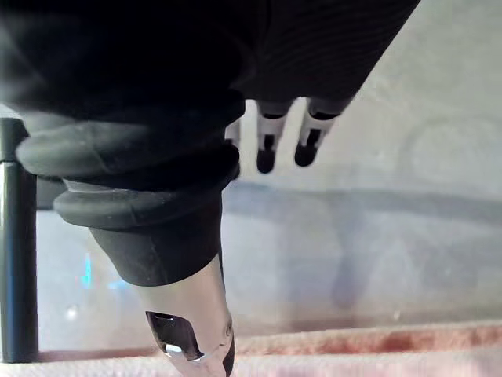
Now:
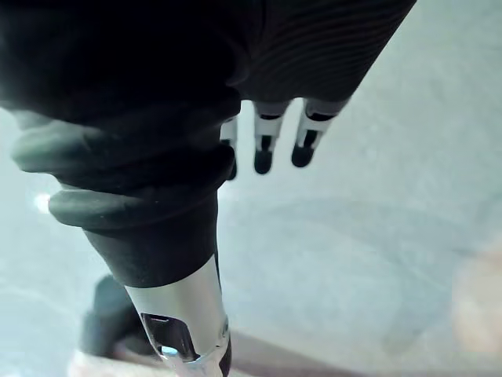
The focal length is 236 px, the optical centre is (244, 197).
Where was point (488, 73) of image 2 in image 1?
out of view
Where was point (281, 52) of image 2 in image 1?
on the gripper
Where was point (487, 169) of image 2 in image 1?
[431, 16]
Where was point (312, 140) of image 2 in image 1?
on the gripper
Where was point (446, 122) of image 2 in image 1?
out of view
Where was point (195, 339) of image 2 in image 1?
on the gripper
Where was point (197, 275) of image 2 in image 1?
on the gripper
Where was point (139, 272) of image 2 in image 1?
on the gripper
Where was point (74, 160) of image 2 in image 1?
on the gripper
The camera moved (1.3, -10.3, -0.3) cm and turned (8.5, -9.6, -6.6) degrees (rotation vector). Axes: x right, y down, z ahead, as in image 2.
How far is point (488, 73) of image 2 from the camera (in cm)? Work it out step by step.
Same point in image 1: out of view, so can't triangulate
Depth ≈ 25.9 cm
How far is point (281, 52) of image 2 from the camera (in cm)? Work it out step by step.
Same point in image 1: it moves with the camera, so can't triangulate
Depth ≈ 6.8 cm
